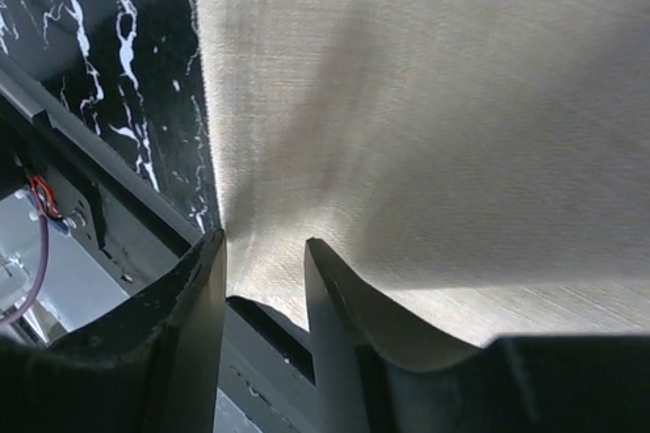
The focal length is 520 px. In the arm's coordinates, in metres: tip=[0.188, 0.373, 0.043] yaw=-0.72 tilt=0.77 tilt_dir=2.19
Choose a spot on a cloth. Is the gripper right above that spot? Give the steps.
Cloth: at (440, 37)
Spot straight below the gripper: (296, 218)
Error right in the image: about 0.028 m
Error up in the image: about 0.065 m
Image right, in the arm's axes = (cos(yaw), sin(yaw)) = (cos(-0.72), sin(-0.72)) = (0.752, -0.659)
Image up, in the arm's axes = (-sin(yaw), cos(yaw)) = (0.659, 0.752)
Move = error right * image right + error up * image up = 0.028 * (0.752, -0.659) + 0.065 * (0.659, 0.752) = (0.064, 0.030) m
New position = tip + move = (0.188, 0.373) + (0.064, 0.030) = (0.252, 0.403) m
Length of the move = sqrt(0.064^2 + 0.030^2) = 0.071 m
Lined up (within 0.02 m)? 0.071 >= 0.02, so no
